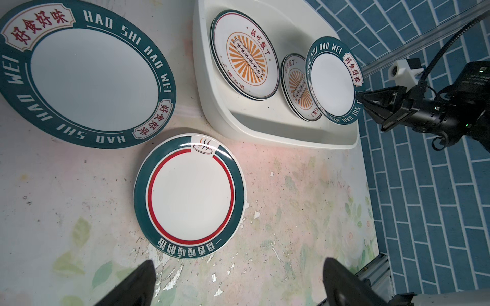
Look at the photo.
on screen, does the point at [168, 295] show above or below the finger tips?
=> below
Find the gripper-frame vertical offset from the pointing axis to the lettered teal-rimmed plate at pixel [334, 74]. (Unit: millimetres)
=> 87 up
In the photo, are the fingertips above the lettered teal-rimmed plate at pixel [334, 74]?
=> no
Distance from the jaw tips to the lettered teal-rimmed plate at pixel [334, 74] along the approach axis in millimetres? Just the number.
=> 362
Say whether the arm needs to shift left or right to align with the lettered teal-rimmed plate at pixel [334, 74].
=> right
